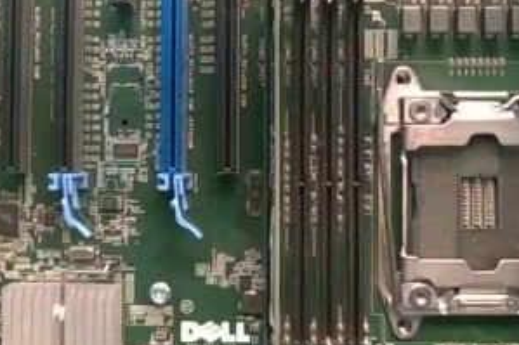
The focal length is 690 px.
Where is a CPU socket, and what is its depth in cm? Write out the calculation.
Pixel: (483, 231)
Endpoints: (484, 92), (484, 316)
Span in the image = 316 - 92 = 224 px
Physical span: about 8.4 cm
Depth = focal length * physical span / span in the image = 690 * 8.4 / 224 = 25.9 cm
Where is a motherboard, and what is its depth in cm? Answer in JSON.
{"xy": [328, 106], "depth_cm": 26.3}
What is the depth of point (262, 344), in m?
0.26
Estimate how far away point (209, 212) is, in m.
0.27
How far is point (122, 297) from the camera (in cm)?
26.4
